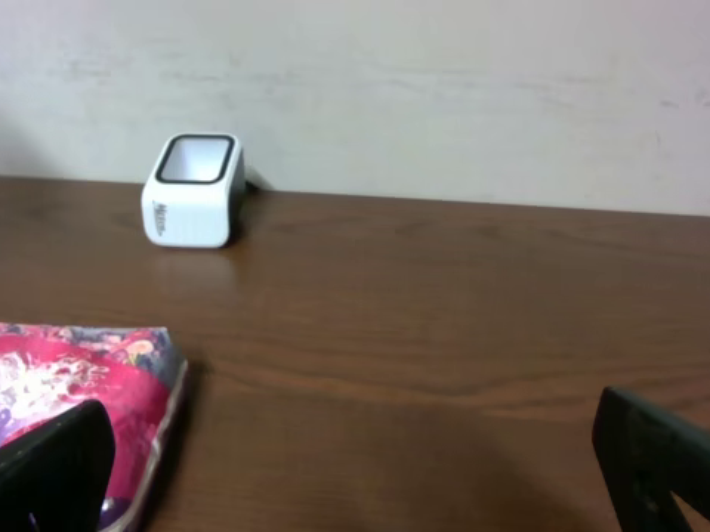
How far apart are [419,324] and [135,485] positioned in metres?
0.237

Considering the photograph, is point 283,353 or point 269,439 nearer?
point 269,439

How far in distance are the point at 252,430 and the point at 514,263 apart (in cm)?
30.6

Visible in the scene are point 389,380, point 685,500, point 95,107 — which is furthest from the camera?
point 95,107

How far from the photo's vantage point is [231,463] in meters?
0.279

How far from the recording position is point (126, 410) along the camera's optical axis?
24.1 centimetres

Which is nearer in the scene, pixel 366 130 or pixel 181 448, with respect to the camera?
pixel 181 448

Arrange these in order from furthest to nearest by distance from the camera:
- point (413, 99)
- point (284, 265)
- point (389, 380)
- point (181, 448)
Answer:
point (413, 99), point (284, 265), point (389, 380), point (181, 448)

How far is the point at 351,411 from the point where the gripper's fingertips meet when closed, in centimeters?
22.7

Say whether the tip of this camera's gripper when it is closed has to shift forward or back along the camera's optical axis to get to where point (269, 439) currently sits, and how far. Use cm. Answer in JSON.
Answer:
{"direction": "forward", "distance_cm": 19.9}

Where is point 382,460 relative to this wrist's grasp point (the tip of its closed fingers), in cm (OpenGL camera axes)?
(1.9, -8.0, -18.9)

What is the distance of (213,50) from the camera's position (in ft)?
1.802

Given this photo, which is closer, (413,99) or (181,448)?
(181,448)

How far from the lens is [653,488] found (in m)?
0.084

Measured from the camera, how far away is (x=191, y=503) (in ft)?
0.842

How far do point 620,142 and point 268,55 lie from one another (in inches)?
16.52

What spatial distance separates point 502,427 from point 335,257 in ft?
0.778

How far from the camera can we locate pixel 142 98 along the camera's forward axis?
0.584 m

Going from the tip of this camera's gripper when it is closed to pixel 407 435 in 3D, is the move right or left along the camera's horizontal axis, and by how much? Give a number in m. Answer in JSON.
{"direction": "right", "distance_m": 0.035}

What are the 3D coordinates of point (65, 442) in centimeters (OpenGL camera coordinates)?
(-4.8, -2.9, -7.8)

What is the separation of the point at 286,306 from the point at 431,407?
0.155 metres

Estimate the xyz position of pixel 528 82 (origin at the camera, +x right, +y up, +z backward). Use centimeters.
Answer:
(19.3, 20.5, -53.6)

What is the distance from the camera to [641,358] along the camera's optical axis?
0.365 m

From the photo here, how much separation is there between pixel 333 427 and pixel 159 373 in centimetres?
11.1

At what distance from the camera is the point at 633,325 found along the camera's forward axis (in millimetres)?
399

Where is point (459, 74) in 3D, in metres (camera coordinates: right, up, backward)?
(0.117, 0.215, -0.539)

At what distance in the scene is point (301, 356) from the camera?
14.07 inches
